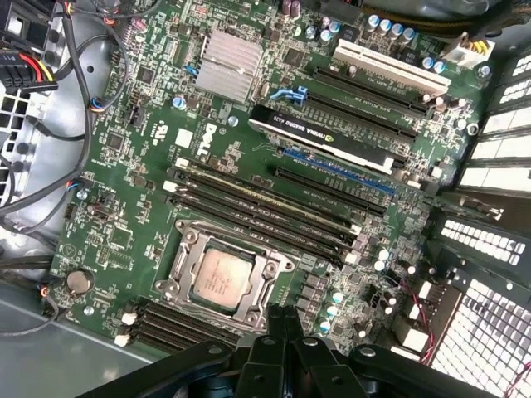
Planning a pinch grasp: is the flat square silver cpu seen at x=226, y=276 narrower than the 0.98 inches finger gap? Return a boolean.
false
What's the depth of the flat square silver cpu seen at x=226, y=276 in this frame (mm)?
It's 271 millimeters away.
